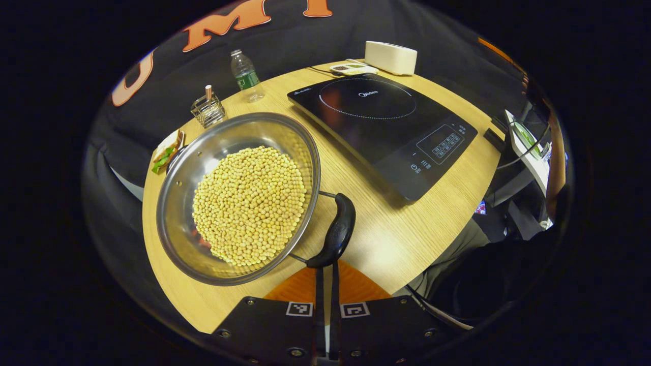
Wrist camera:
Input: The surface at (x=325, y=167) is less than 60 cm from camera, true? (Y/N)
Output: Y
Input: Estimate the camera's range to the surface at (x=212, y=279).
Output: It's about 10.8 cm away.
Input: Say the depth of the surface at (x=324, y=253).
Output: Depth: 11.9 cm.
Input: I need to know: is the surface at (x=369, y=294) nearer the camera than the surface at (x=461, y=145) is? (Y/N)
Output: Y
Input: Let me know the depth of the surface at (x=386, y=273).
Output: Roughly 15.9 cm.
Input: how far apart the surface at (x=324, y=253) and the surface at (x=386, y=273)
Output: My estimate is 10.2 cm.
